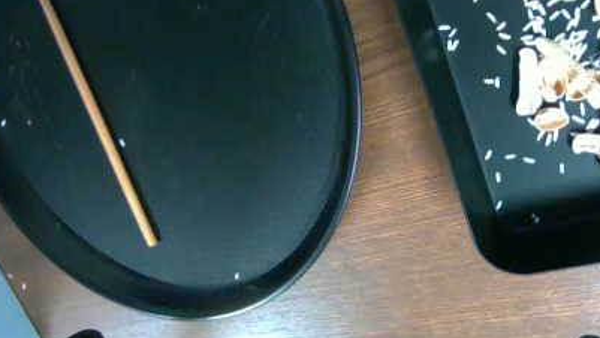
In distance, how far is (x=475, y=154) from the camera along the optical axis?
284mm

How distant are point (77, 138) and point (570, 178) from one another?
0.369 m

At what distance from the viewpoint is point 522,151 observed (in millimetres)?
272

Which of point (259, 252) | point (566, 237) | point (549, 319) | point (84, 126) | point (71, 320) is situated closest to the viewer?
point (566, 237)

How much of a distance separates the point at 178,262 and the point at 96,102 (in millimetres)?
143

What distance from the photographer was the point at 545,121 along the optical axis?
0.262 meters

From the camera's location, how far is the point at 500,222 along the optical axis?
289 millimetres

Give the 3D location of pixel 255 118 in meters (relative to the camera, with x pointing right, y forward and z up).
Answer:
(-0.030, 0.339, 0.034)

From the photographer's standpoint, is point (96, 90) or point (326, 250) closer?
point (326, 250)

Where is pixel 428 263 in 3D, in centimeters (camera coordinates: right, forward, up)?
(8.8, 32.2, -6.4)

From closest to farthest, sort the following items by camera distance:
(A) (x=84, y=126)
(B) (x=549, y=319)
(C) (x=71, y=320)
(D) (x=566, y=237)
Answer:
(D) (x=566, y=237)
(B) (x=549, y=319)
(A) (x=84, y=126)
(C) (x=71, y=320)

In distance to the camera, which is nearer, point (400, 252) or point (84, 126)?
point (400, 252)

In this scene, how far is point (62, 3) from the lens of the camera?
376 millimetres

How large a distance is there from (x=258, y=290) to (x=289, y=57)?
6.97 inches

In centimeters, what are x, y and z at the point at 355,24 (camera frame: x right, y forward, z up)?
(3.4, 29.4, 8.7)

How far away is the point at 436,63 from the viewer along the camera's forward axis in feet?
0.895

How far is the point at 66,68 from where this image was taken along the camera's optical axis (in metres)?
0.394

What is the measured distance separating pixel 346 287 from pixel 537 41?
209mm

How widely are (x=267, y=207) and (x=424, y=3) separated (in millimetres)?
176

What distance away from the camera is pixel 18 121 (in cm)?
43.5

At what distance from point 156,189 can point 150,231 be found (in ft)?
0.129

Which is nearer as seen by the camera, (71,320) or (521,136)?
(521,136)

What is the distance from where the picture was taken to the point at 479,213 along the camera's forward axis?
0.279m
